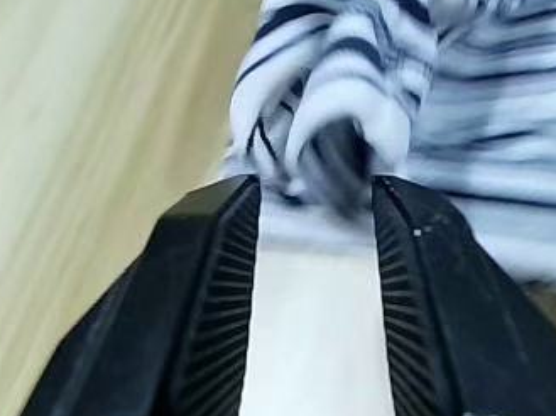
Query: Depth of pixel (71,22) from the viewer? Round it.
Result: About 8 in from the camera.
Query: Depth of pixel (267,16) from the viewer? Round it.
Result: About 6 in from the camera.
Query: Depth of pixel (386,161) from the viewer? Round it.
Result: About 4 in from the camera.
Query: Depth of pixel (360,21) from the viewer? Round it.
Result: About 4 in from the camera.
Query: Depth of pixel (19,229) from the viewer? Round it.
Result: About 7 in from the camera.
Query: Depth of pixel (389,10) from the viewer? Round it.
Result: About 5 in from the camera.
